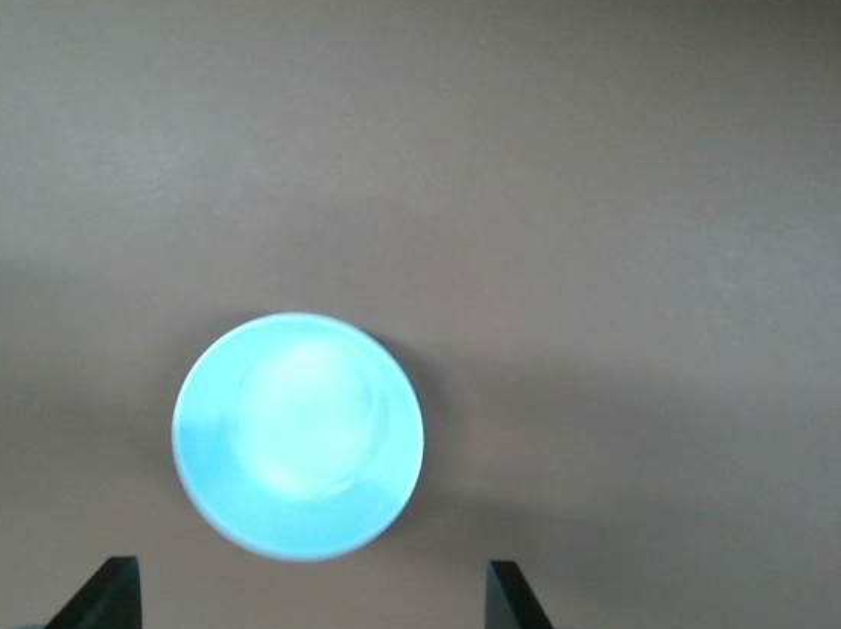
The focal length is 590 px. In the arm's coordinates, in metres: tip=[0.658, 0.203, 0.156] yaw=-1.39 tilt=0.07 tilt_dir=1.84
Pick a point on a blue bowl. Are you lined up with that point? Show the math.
Blue bowl: pixel (298, 439)
Where the gripper would land: (355, 435)
Offset right in the image ~ -0.031 m
Offset up in the image ~ -0.003 m
Image right, in the arm's axes = (cos(yaw), sin(yaw)) = (cos(-1.39), sin(-1.39)) = (0.180, -0.984)
Image up, in the arm's axes = (-sin(yaw), cos(yaw)) = (0.984, 0.180)
Move = offset right * image right + offset up * image up = -0.031 * (0.180, -0.984) + (-0.003) * (0.984, 0.180) = (-0.009, 0.030) m
New position = tip + move = (0.658, 0.203) + (-0.009, 0.030) = (0.649, 0.233) m
Distance to move = sqrt((-0.009)**2 + 0.030**2) = 0.031 m
Lined up (within 0.02 m)? 0.031 >= 0.02, so no
